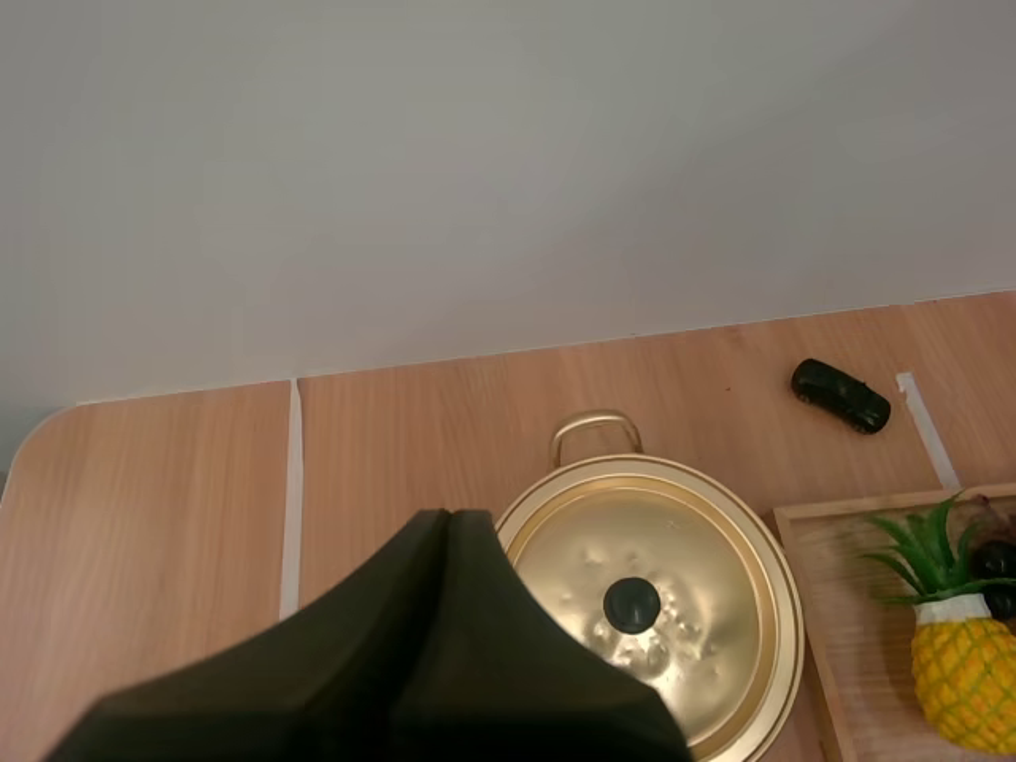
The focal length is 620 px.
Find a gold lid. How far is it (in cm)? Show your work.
Position in the image: (643, 556)
Edge pixels: (556, 471), (791, 701)
Span in pixels = √((791 - 556)² + (701 - 471)²) = 329 px
Physical span ≈ 16.4 cm
Distance from the camera = focal length × physical span / span in pixels = 620 × 16.4 / 329 = 30.9 cm
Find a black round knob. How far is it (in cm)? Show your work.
Position in the image: (632, 599)
Edge pixels: (632, 578), (632, 634)
Span in pixels = 634 - 578 = 56 px
Physical span ≈ 2.7 cm
Distance from the camera = focal length × physical span / span in pixels = 620 × 2.7 / 56 = 29.9 cm
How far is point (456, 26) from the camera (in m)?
0.24
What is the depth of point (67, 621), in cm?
41.3
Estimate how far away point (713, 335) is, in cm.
47.6
